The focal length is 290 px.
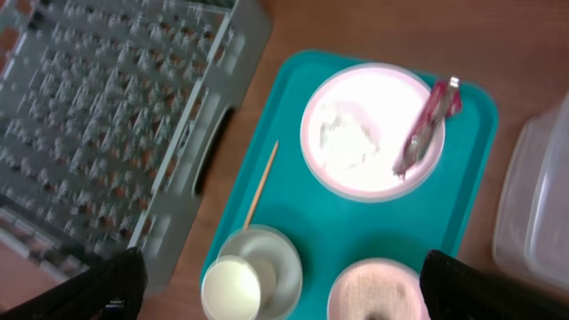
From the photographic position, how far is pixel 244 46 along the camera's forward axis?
1.428 ft

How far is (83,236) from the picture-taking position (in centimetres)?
50.0

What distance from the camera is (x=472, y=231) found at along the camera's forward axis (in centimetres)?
35.0

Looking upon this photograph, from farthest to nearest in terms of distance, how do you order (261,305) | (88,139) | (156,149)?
(88,139) > (156,149) > (261,305)

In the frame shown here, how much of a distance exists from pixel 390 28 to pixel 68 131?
0.610 metres

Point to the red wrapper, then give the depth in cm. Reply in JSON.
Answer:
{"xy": [427, 124], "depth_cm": 34.5}

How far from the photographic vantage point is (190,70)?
493 millimetres

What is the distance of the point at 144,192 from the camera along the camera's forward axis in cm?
48.9

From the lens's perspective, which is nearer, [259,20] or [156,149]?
[259,20]

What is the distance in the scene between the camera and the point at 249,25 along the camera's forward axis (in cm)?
42.5

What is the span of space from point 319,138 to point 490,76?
238mm

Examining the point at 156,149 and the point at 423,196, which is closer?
the point at 423,196

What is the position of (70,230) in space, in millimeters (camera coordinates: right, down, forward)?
(-377, 128, 509)

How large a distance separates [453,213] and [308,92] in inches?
10.15

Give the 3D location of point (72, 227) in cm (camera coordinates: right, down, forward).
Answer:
(-37.5, 12.2, 51.1)

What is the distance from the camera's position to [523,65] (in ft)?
1.208

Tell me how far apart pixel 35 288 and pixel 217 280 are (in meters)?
0.433

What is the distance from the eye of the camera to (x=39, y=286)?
524 mm
